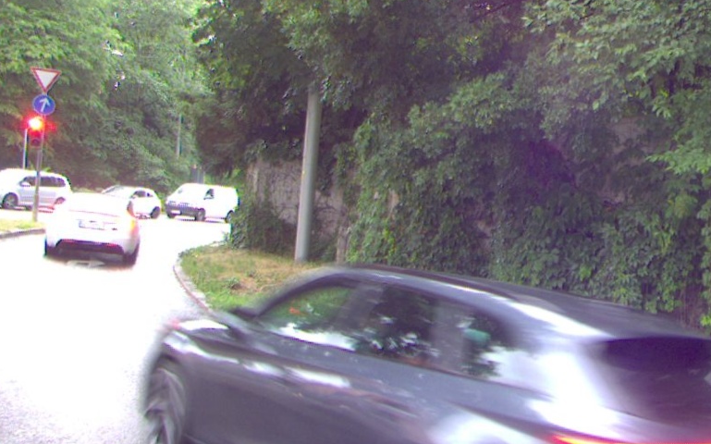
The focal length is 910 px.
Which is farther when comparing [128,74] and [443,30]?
[128,74]

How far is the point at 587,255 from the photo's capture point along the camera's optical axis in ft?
31.2

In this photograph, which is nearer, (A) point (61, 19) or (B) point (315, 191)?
(B) point (315, 191)

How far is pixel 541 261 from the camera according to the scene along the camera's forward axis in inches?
385

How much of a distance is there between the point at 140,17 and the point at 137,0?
3564mm

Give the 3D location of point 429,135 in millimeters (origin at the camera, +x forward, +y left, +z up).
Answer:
(9205, -758, 831)

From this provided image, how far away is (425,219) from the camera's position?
13.5 metres

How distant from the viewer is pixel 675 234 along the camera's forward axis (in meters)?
8.05

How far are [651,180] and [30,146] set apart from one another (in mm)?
58332

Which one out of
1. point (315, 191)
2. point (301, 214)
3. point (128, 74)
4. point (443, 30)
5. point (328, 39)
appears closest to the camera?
point (443, 30)

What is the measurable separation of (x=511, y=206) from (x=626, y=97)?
3197 millimetres

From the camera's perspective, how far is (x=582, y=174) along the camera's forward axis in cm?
998

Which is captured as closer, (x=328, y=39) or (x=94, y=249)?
(x=328, y=39)

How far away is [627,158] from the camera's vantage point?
370 inches

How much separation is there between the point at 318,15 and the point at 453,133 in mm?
2026

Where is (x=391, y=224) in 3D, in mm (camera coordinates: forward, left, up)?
(14243, -587, -41)

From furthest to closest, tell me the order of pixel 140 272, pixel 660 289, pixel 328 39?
pixel 140 272, pixel 328 39, pixel 660 289

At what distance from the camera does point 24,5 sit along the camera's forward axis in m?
60.8

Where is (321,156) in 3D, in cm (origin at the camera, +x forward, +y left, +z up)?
(2549, 81, 170)

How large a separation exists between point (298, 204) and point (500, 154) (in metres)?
17.3

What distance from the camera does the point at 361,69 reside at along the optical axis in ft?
35.8

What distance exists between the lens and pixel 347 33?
34.2ft

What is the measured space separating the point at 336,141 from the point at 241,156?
2.80 m
